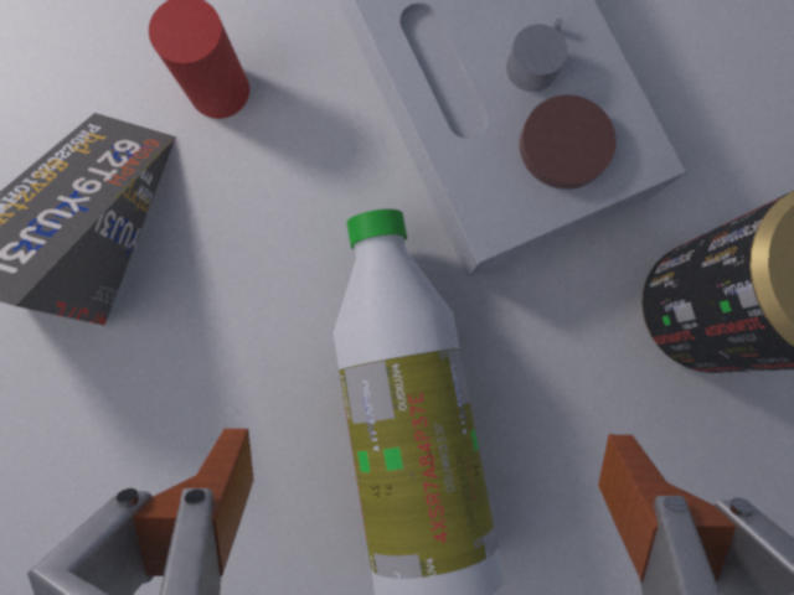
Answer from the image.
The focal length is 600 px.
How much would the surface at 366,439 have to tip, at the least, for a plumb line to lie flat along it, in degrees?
44 degrees
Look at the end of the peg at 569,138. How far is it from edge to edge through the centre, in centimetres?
4.7 centimetres
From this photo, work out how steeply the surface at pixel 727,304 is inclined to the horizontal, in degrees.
90 degrees
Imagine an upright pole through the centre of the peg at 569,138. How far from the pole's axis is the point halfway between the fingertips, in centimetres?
16.5 centimetres
